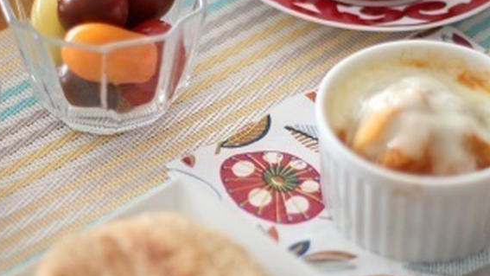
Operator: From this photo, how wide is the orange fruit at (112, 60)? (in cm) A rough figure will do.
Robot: 2 cm or so.
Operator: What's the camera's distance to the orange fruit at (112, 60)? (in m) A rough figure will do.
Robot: The camera is 0.75 m from the orange fruit at (112, 60).
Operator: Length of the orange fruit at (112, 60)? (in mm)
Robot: Somewhere around 40 mm.
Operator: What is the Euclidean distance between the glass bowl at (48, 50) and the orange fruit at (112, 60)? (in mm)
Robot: Close to 29 mm.
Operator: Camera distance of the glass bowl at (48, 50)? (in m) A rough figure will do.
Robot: Around 0.75 m.
